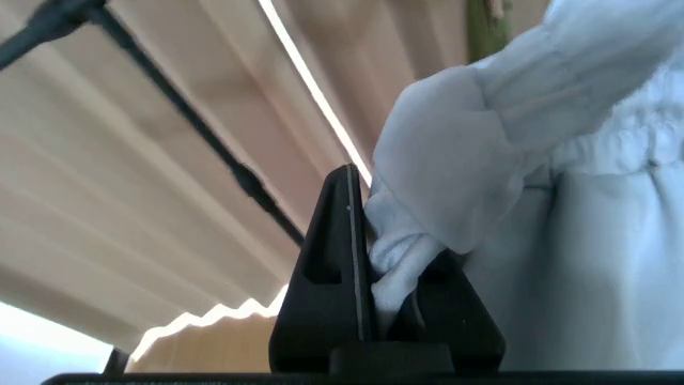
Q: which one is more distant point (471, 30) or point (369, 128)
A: Point (369, 128), it's more distant.
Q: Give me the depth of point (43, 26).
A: Roughly 0.351 m from the viewpoint.
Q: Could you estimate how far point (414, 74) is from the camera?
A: I'd say 0.718 m.
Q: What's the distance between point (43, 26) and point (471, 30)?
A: My estimate is 0.655 m.
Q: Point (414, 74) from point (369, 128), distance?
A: ~0.159 m
